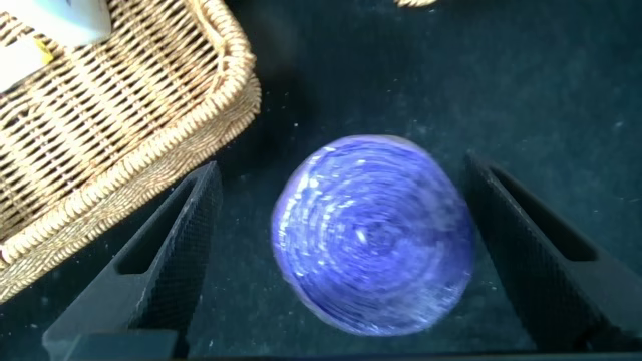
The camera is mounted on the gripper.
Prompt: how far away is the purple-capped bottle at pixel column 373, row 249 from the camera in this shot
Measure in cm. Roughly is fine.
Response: 10 cm

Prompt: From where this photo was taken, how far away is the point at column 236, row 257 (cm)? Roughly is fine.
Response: 21 cm

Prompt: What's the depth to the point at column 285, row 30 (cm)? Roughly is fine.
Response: 21 cm

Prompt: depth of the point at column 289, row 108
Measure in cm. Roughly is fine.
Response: 21 cm

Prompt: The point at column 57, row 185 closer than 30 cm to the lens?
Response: yes

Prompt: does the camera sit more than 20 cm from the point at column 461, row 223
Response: no

